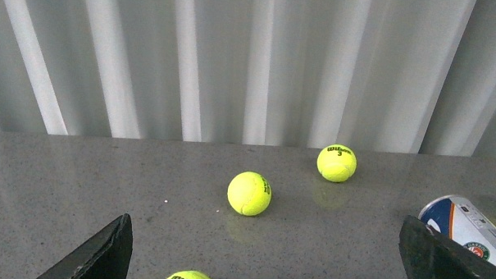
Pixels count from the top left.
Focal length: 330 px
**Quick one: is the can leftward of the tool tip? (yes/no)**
No.

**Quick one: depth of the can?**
About 13.6 inches.

